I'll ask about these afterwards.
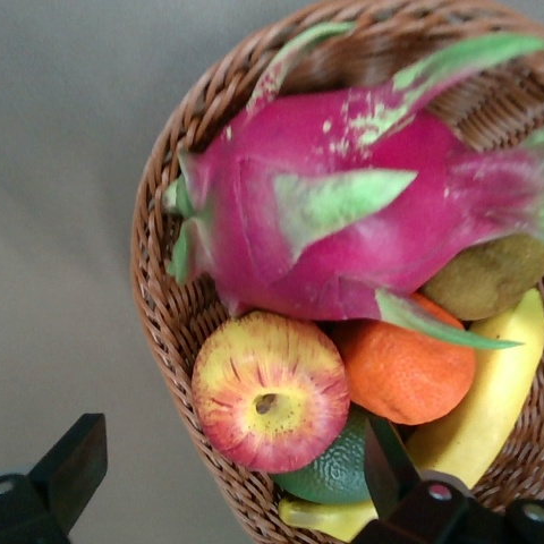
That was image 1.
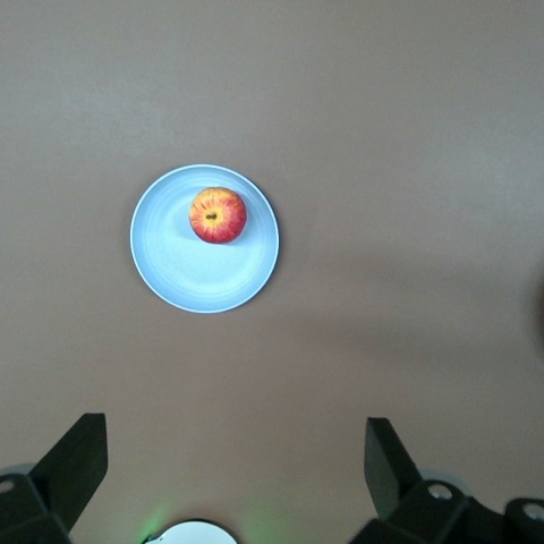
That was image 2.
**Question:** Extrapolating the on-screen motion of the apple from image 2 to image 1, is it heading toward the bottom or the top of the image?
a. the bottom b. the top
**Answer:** a. the bottom

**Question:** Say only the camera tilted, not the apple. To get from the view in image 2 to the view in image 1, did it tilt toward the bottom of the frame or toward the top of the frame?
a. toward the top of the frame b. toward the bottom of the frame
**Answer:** a. toward the top of the frame

